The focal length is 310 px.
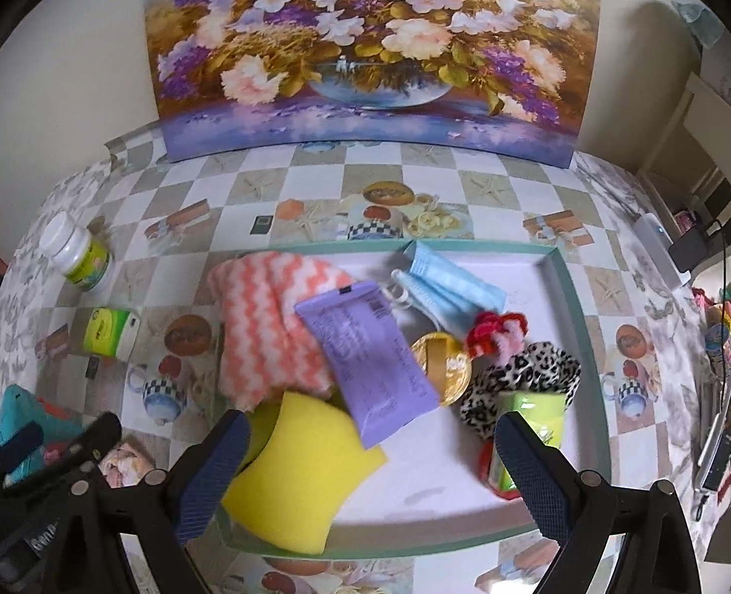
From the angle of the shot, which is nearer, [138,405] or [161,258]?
[138,405]

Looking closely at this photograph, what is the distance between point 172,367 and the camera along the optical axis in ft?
0.750

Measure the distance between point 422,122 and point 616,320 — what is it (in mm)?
324

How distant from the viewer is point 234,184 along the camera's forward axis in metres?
0.332

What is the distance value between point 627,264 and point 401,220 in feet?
0.964

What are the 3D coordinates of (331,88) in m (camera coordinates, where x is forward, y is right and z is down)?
(0.313, -0.042, -0.256)

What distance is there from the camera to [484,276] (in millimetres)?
264

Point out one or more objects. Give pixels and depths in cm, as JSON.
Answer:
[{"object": "tray", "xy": [573, 291], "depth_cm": 23.0}]

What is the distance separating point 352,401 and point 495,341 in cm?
9.8

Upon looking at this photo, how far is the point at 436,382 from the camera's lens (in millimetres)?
200

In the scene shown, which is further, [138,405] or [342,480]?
[138,405]

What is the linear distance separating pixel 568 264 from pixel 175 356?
0.398 meters

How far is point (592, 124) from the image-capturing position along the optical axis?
1.183 feet

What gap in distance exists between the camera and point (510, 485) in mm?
150

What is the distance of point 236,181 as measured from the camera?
33.5 cm

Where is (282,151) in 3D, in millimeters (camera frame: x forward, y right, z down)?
(359, -107, -190)

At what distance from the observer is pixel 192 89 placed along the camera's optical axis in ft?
0.962

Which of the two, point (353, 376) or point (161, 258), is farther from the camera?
point (161, 258)
